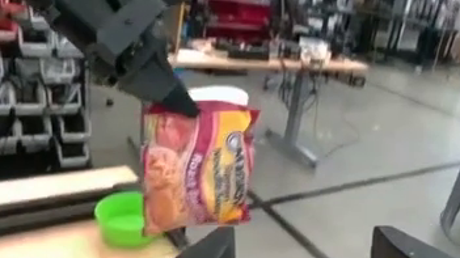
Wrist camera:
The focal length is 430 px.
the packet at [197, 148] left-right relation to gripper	left
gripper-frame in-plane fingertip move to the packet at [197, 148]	left 71 mm, down 66 mm
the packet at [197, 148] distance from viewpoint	400 mm
